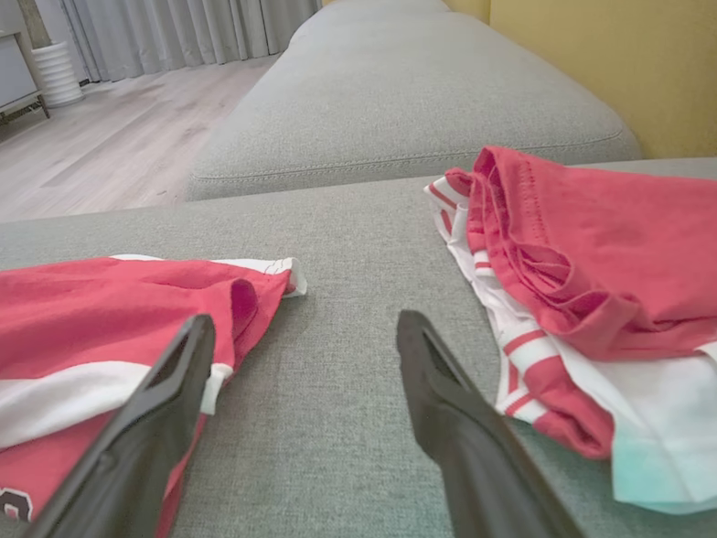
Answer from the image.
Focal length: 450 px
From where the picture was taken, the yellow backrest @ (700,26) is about 0.480 metres away.
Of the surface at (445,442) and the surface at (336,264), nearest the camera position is the surface at (445,442).
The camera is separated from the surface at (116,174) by 1.578 metres.
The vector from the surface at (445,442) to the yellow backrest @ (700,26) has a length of 0.575 metres.
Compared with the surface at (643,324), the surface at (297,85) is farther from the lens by 0.557 metres.
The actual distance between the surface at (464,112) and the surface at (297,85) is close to 0.300 metres.
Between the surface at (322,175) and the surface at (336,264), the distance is 0.297 metres.
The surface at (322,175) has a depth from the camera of 0.531 metres.
